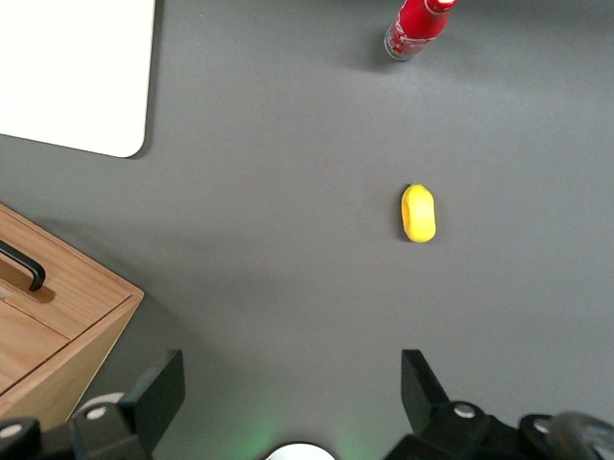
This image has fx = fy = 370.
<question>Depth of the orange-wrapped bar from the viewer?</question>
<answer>The camera can't see the orange-wrapped bar from here.</answer>
